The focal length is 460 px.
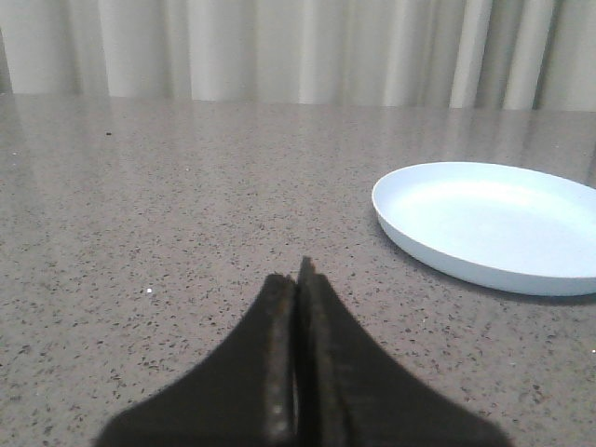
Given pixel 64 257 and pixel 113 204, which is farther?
pixel 113 204

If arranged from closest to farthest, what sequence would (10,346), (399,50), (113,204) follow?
1. (10,346)
2. (113,204)
3. (399,50)

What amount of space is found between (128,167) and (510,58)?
59.2 cm

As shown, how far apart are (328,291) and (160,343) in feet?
0.469

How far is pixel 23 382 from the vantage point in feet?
0.648

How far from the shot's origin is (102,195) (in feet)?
1.254

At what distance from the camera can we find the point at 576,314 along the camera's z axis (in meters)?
0.250

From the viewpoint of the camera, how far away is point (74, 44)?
0.735 metres

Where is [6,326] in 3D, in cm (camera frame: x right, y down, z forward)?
(-14.6, 6.2, 23.0)

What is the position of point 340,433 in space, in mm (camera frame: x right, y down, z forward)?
(6, 32, 64)

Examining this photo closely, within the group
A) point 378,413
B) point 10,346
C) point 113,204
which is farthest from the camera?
point 113,204

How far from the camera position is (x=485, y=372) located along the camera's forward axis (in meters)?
0.209

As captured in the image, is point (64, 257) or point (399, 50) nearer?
point (64, 257)

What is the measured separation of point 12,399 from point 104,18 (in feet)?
2.088

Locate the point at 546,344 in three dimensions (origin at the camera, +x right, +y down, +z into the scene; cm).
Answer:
(12.2, 7.0, 22.7)

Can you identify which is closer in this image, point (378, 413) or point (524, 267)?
point (378, 413)

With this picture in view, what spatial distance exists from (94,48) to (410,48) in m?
0.491

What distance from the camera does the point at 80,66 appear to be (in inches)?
29.44

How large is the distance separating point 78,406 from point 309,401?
0.471 ft

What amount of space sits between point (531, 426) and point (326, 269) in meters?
0.134

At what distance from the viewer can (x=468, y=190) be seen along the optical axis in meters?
0.403

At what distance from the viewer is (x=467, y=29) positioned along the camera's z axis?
0.684m

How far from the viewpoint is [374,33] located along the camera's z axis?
70.4 cm
